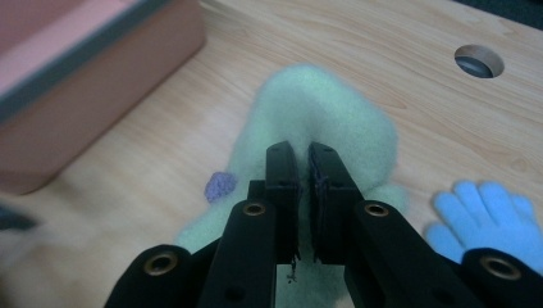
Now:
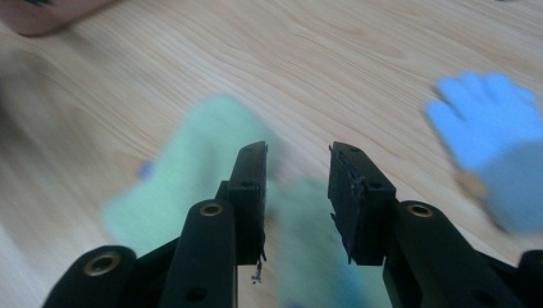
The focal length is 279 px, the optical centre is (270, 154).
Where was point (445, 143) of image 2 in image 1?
hidden
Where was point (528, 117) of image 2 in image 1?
[528, 240]
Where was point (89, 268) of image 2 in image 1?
on the gripper
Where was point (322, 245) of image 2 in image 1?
out of view
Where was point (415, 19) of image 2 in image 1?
[404, 114]
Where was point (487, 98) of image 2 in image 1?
[485, 216]
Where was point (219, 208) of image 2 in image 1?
on the gripper
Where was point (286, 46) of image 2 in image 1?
hidden
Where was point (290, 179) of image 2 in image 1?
out of view
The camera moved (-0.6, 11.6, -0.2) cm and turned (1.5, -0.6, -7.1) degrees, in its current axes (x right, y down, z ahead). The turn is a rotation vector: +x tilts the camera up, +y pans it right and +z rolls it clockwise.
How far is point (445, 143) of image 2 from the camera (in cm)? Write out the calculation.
In image 1: hidden, so can't triangulate
Estimated depth ≈ 19.9 cm
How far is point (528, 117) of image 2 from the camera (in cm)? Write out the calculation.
In image 1: (528, 240)
Lens distortion: small
Without the rotation = (528, 240) rotated by (-1.5, 0.6, 7.1) degrees = (523, 281)
Parallax in y = 281 − 117 = 164 px
Pixels from centre = 281 − 154 = 127 px
Depth = (focal length × move down − pixels from centre × move ahead) ÷ parallax = (279 × 11.6 − 127 × (-0.2)) ÷ 164 = (3236.4 − (-25.4)) ÷ 164 = 3261.8 ÷ 164 = 19.9 cm
